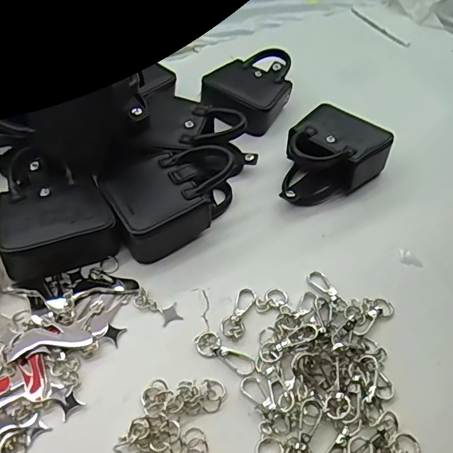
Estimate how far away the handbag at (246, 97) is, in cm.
45.4
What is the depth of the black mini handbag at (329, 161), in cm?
38.8
